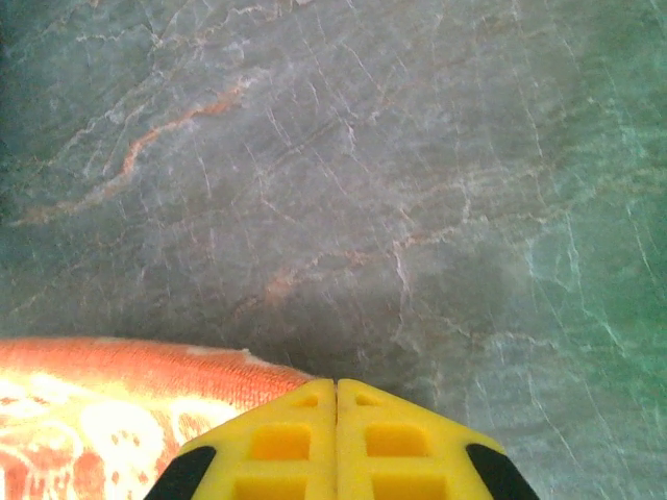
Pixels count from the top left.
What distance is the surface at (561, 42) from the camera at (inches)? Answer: approximately 6.5 inches
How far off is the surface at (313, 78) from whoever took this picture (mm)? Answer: approximately 195 millimeters
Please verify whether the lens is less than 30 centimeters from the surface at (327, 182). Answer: yes
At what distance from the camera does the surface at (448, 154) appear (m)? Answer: approximately 0.177 meters
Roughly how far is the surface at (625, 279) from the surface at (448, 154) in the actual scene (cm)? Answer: approximately 8.5 centimeters
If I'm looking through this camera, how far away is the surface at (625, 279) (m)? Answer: approximately 0.157 meters
